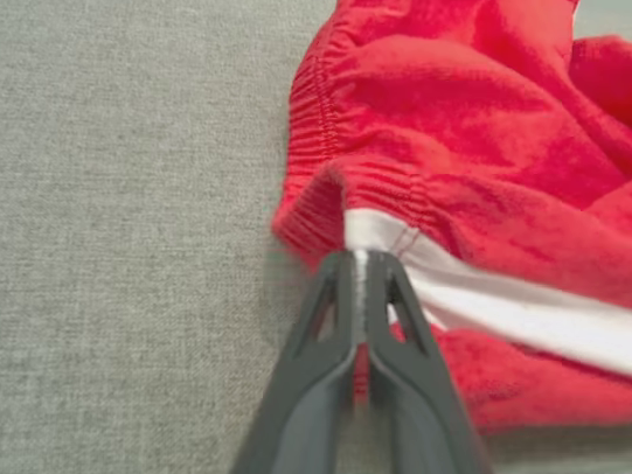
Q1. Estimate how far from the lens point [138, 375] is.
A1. about 5.4 in

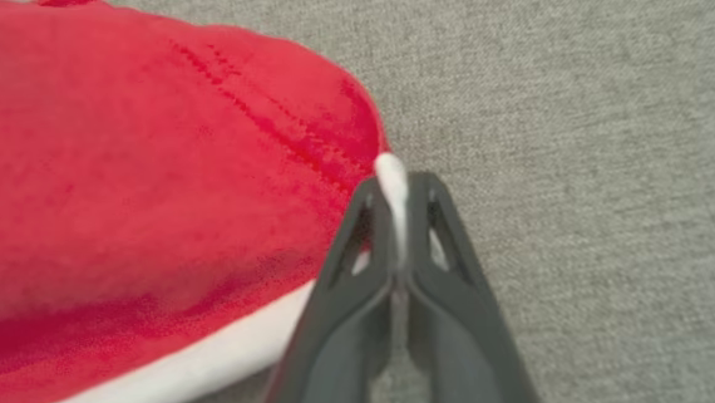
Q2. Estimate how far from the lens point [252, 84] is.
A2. about 4.9 in

